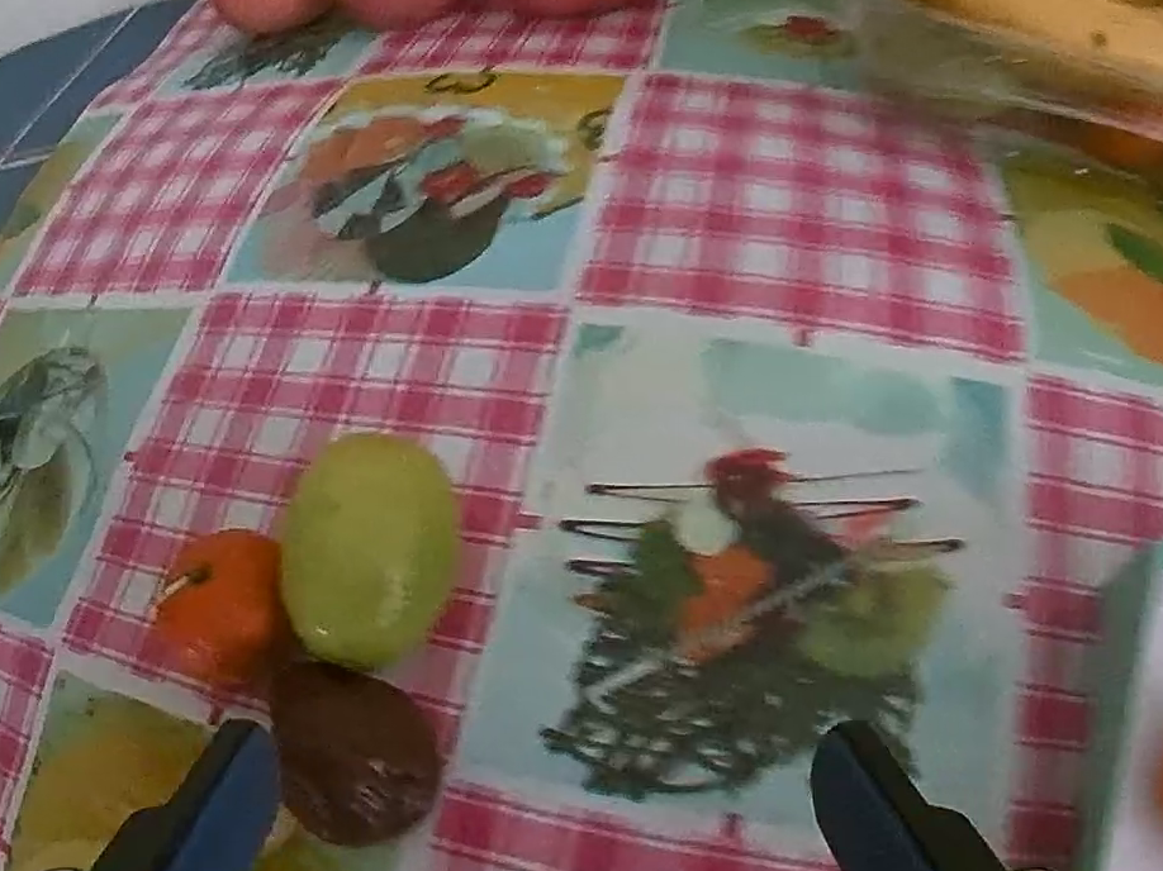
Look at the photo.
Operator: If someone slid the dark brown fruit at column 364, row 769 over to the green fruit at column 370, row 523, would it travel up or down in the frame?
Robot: up
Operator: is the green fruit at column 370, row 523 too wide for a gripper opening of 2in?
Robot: no
